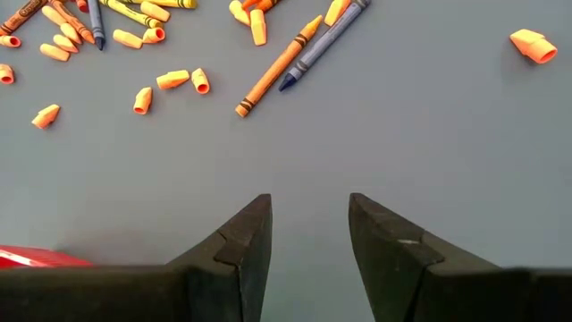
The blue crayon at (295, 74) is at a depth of 20.4 centimeters.
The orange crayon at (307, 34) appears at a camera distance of 20.9 centimeters.
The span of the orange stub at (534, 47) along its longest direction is 2.4 centimeters.
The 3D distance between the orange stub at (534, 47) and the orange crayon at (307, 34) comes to 13.7 centimeters.
